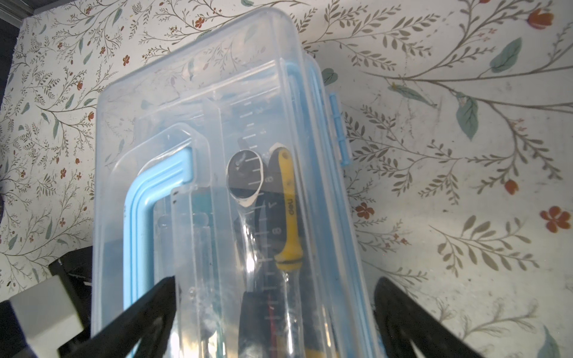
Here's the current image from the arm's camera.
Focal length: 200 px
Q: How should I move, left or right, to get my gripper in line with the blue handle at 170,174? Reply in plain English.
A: The blue handle at 170,174 is positioned to the gripper's left.
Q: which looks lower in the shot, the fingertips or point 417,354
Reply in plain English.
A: Point 417,354 is lower in the shot.
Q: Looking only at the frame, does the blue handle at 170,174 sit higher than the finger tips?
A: Yes.
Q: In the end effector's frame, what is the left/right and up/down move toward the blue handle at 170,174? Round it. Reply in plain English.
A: The sideways and vertical offset from the gripper's axis to the blue handle at 170,174 is 5 cm to the left and 4 cm up.
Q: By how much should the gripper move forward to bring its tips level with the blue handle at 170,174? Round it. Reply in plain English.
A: Moving straight along its axis, the tool tip reaches the level of the blue handle at 170,174 after 3 cm.
